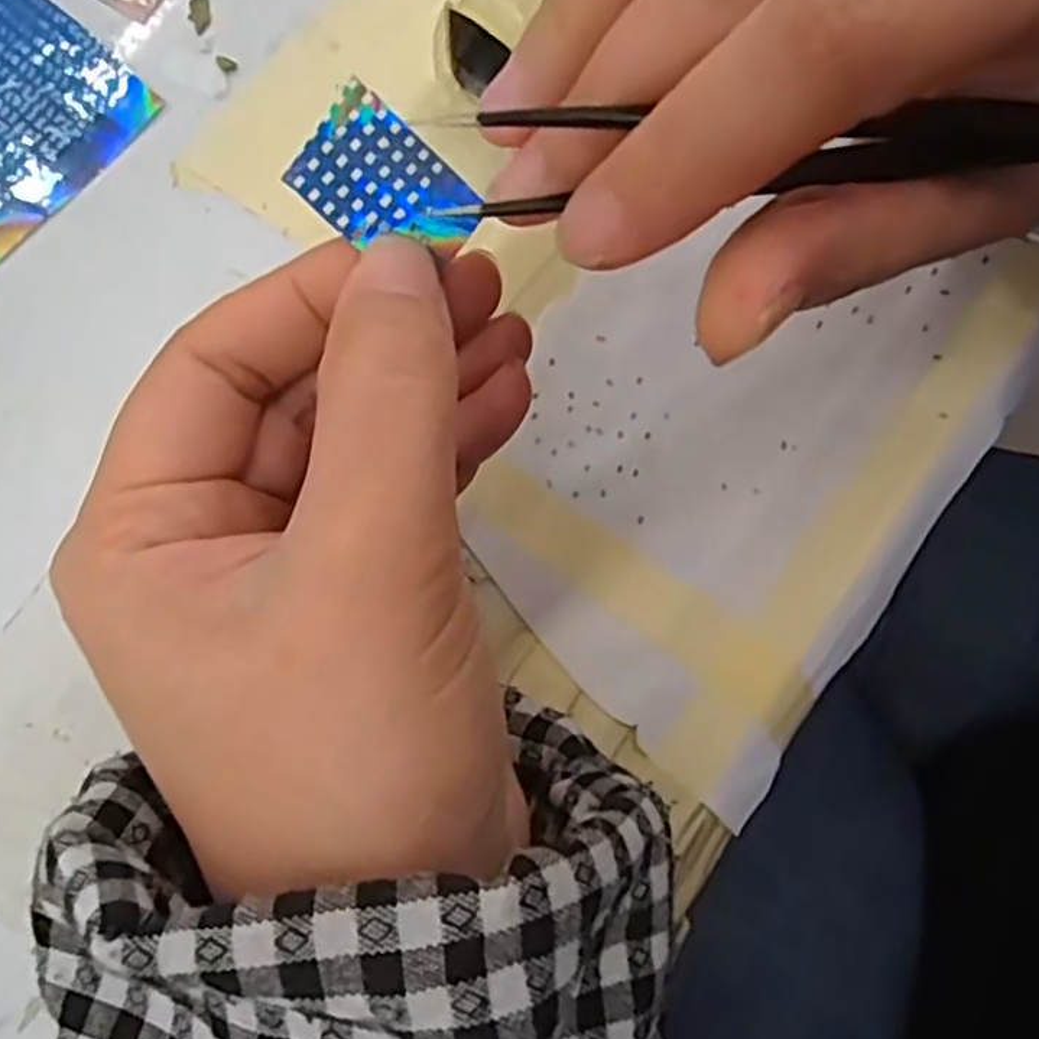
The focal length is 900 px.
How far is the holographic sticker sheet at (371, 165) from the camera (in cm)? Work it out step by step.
Edges: (330, 107), (466, 240)
True span ~ 3.1 cm
Apparent span = sqrt((466 - 330)**2 + (240 - 107)**2) = 190 px
Depth = focal length * true span / apparent span = 900 * 3.1 / 190 = 14.7 cm
